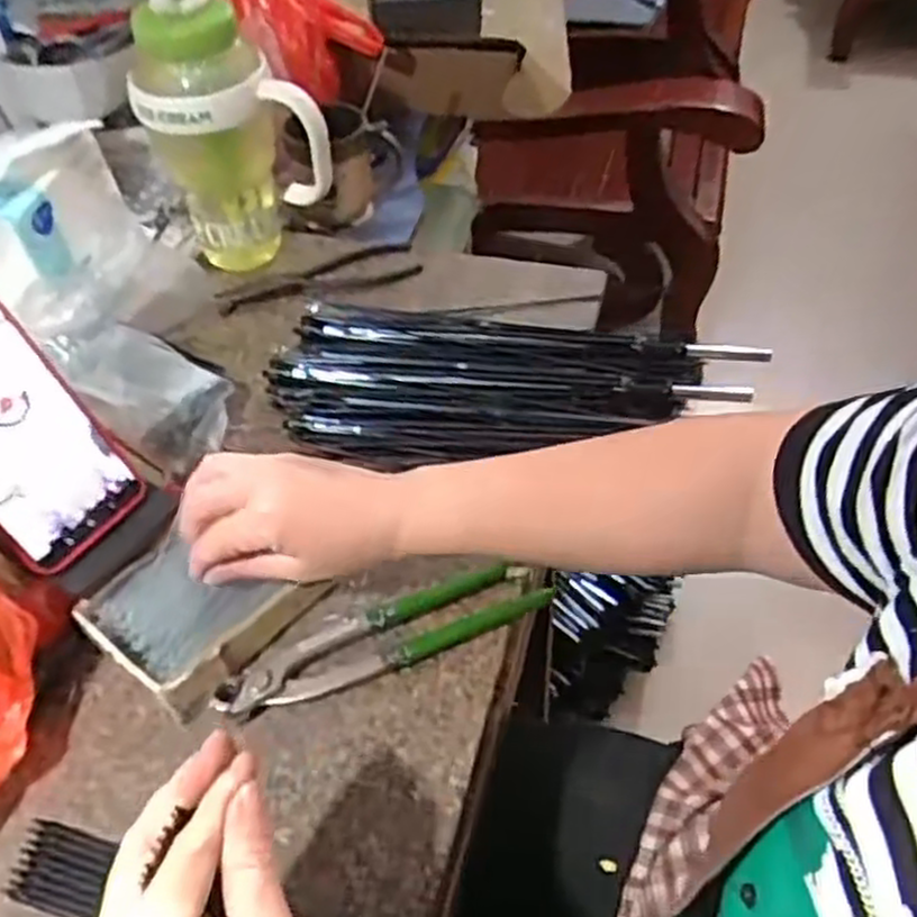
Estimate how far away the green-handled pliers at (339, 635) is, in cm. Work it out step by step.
Edge pixels: (218, 711), (552, 588)
Actual size across the view ≈ 20.6 cm
Size in the image = √((552 - 218)² + (711 - 588)²) = 356 px
Focal length ≈ 850 px
Distance from the camera = focal length · actual size / size in the image = 850 · 20.6 / 356 = 49.2 cm
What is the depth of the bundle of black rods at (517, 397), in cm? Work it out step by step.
Edge pixels: (264, 370), (751, 400)
Actual size across the view ≈ 35.6 cm
Size in the image = √((751 - 264)² + (400 - 370)²) = 488 px
Distance from the camera = focal length · actual size / size in the image = 850 · 35.6 / 488 = 62.0 cm
